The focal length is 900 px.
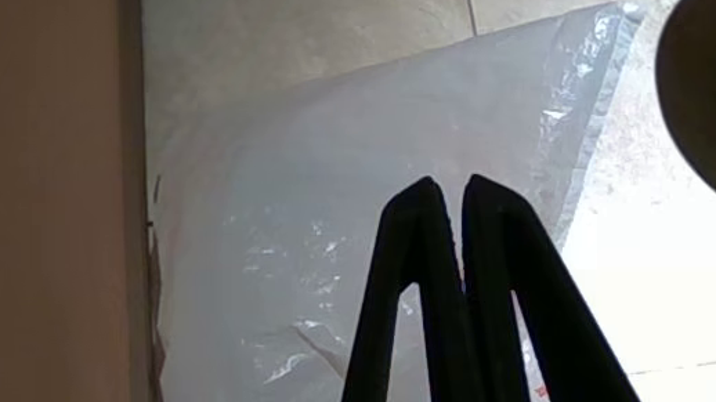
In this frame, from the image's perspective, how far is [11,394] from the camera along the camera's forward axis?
0.391m

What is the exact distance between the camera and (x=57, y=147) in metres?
0.523

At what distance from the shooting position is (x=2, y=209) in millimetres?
417

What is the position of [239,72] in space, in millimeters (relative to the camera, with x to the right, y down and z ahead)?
(-108, -114, 827)

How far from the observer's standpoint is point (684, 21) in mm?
853

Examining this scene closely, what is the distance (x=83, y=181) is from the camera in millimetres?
574

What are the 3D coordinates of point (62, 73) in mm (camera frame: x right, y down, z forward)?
(-182, -77, 563)

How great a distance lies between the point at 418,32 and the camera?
2.786 feet

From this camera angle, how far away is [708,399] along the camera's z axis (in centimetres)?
70.2

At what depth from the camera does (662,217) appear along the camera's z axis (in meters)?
0.761

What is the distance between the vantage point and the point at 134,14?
821 mm

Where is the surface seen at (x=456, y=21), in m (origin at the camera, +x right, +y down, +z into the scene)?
(0.090, -0.165, 0.855)
